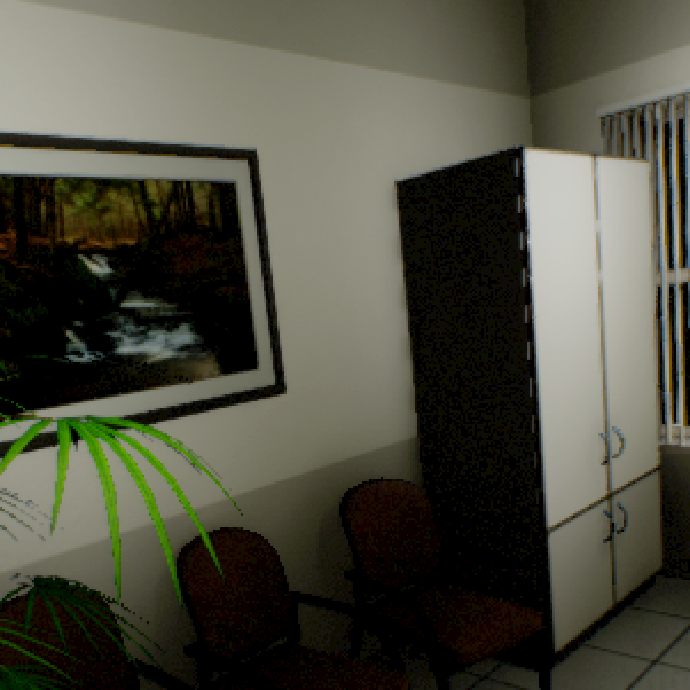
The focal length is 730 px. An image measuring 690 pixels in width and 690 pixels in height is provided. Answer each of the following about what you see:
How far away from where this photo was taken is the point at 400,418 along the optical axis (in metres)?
3.40

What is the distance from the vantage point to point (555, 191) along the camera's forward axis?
3170 millimetres

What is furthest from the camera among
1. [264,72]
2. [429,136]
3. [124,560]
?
[429,136]

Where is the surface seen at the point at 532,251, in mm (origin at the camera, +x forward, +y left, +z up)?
(3016, -685, 327)

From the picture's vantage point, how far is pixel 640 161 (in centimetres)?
381

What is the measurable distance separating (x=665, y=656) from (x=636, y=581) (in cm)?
54

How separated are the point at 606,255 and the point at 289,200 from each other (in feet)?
4.81

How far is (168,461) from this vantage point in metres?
2.41

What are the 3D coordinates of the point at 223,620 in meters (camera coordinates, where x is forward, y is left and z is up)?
(2.32, 0.41, -0.93)

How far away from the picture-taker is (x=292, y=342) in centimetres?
291

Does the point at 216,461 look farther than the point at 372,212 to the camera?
No

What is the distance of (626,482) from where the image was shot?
12.0 feet

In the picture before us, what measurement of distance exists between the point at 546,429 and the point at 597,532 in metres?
0.68

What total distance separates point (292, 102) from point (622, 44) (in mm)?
1947

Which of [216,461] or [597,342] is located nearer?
[216,461]

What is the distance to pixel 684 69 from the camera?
3922mm

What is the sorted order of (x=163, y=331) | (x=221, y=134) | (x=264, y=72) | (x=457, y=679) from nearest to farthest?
(x=163, y=331) < (x=221, y=134) < (x=264, y=72) < (x=457, y=679)

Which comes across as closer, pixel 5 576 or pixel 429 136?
pixel 5 576

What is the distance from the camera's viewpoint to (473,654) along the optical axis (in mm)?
2461

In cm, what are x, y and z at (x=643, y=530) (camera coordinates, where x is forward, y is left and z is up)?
(378, -144, -94)

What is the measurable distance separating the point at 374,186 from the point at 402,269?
38cm

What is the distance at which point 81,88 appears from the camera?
2281 millimetres

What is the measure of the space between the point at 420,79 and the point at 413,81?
6 centimetres
